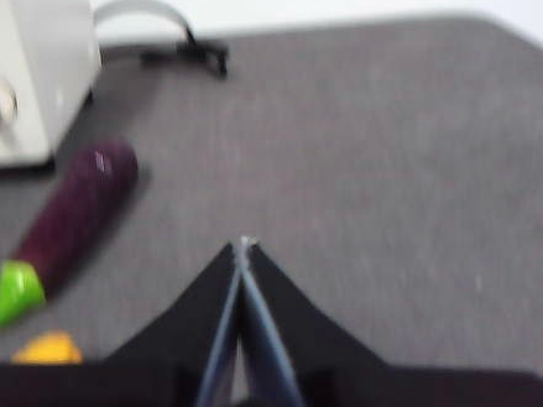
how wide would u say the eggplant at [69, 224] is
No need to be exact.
4 cm.
